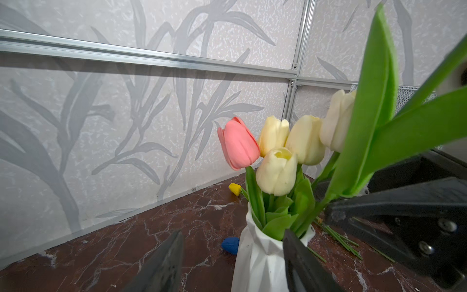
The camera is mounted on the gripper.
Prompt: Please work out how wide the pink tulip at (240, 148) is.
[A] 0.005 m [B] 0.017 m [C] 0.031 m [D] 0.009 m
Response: [C]

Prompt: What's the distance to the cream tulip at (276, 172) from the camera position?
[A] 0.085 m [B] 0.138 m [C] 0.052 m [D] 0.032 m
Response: [B]

